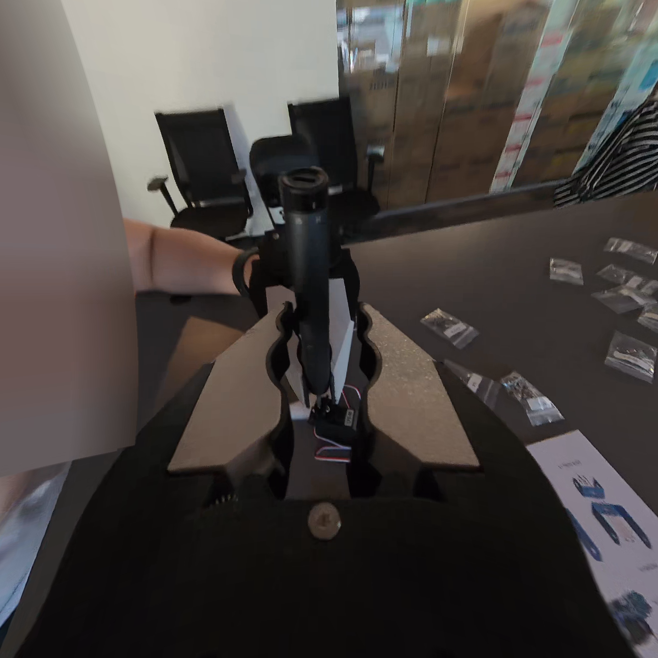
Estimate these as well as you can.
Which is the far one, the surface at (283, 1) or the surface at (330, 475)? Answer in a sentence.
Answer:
The surface at (283, 1) lies farther out.
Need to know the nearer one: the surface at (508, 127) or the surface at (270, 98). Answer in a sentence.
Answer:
That would be the surface at (270, 98).
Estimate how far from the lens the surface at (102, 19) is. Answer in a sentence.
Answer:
The surface at (102, 19) sits about 1.48 m away.
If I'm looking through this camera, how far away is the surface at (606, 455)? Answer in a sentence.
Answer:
I'd estimate 0.25 m.
